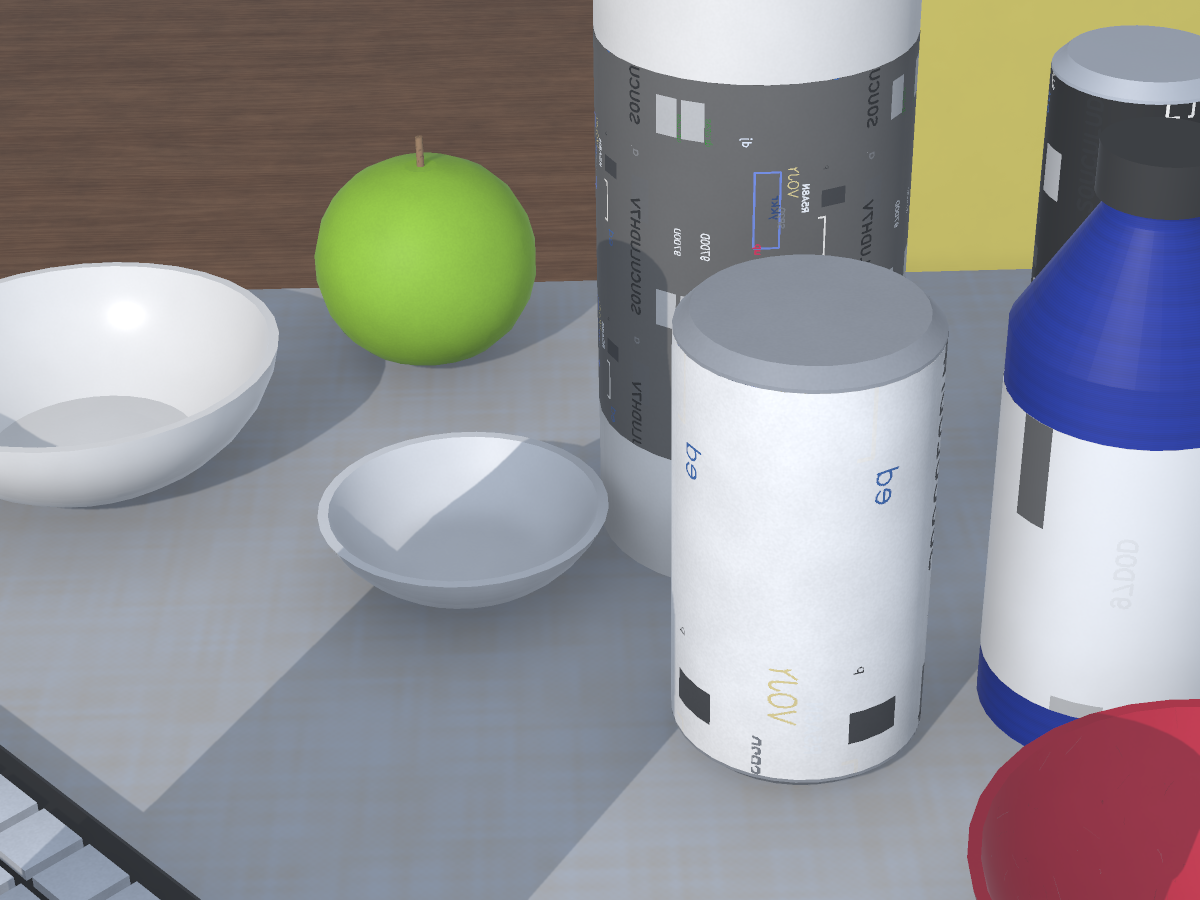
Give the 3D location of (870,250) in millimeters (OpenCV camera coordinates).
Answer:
(73, -54, 613)

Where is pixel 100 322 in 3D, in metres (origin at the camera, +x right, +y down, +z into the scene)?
(-0.167, -0.043, 0.757)

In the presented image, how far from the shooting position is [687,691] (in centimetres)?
58.1

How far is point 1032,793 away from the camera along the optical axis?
1.720 ft

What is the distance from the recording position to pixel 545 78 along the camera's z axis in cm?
304.5

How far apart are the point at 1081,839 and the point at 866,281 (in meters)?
0.14

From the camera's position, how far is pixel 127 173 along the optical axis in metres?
2.79

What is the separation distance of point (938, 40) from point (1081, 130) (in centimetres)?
176.4

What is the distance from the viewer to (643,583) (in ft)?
2.16

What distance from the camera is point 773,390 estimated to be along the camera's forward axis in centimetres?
51.8

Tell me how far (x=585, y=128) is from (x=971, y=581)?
90.01 inches

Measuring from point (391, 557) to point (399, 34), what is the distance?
8.575 ft

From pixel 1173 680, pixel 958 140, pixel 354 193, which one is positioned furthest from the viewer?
pixel 958 140

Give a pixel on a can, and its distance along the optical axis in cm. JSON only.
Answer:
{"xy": [803, 513], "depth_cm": 53.3}

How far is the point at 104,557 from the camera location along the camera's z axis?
0.68 m

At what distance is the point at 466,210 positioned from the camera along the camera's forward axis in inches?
28.97

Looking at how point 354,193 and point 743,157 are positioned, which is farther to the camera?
point 354,193

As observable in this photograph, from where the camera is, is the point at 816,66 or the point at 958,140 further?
the point at 958,140
